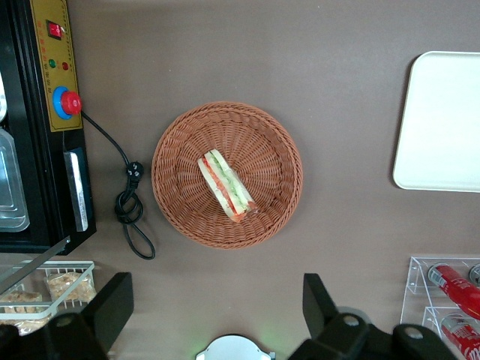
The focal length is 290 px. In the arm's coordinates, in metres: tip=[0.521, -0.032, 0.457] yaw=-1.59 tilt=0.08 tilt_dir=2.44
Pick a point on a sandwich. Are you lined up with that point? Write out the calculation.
Sandwich: pixel (229, 190)
Spot straight below the gripper: (245, 160)
Gap right in the picture: about -0.027 m
Gap up in the picture: about -0.043 m
Picture right, in the arm's axes = (cos(yaw), sin(yaw)) = (cos(-1.59), sin(-1.59)) = (-0.019, -1.000)
Picture up, in the arm's axes = (-sin(yaw), cos(yaw)) = (1.000, -0.019)
Move = gap right * picture right + gap up * picture up = -0.027 * (-0.019, -1.000) + (-0.043) * (1.000, -0.019) = (-0.042, 0.028) m
Goal = tip + move = (0.521, -0.032) + (-0.042, 0.028) = (0.479, -0.004) m
Distance to move = sqrt((-0.042)^2 + 0.028^2) = 0.050 m
Lined up (within 0.02 m)? 0.050 >= 0.02, so no
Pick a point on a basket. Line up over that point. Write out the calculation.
Basket: pixel (259, 149)
Spot straight below the gripper: (245, 160)
Gap right in the picture: about 0.028 m
Gap up in the picture: about 0.023 m
Picture right, in the arm's axes = (cos(yaw), sin(yaw)) = (cos(-1.59), sin(-1.59)) = (-0.019, -1.000)
Picture up, in the arm's axes = (-sin(yaw), cos(yaw)) = (1.000, -0.019)
Move = gap right * picture right + gap up * picture up = 0.028 * (-0.019, -1.000) + 0.023 * (1.000, -0.019) = (0.022, -0.028) m
Goal = tip + move = (0.521, -0.032) + (0.022, -0.028) = (0.543, -0.060) m
Distance to move = sqrt(0.022^2 + (-0.028)^2) = 0.036 m
Lined up before moving (within 0.02 m)? 0.036 >= 0.02, so no
